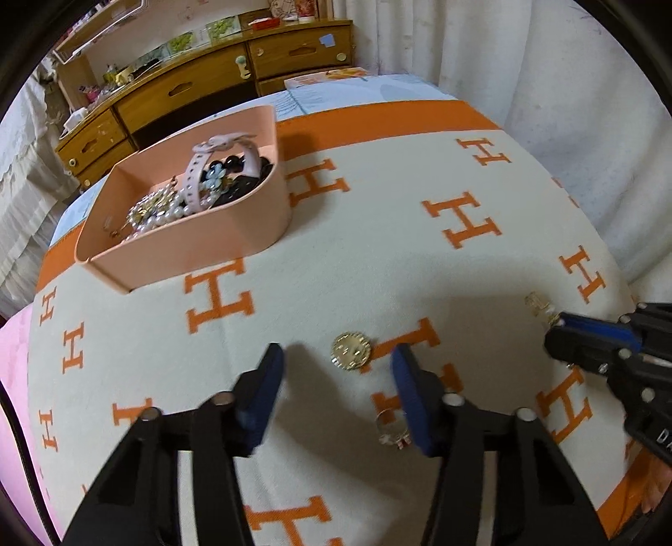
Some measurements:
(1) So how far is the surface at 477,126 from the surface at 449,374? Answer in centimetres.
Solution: about 27.3 centimetres
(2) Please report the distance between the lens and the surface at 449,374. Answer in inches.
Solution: about 4.7 inches
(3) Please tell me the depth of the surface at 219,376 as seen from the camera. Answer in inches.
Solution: about 5.0 inches
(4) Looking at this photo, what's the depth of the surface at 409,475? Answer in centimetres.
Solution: about 9.7 centimetres
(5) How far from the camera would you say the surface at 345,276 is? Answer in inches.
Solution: about 5.8 inches
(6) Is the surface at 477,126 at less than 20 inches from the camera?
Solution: yep
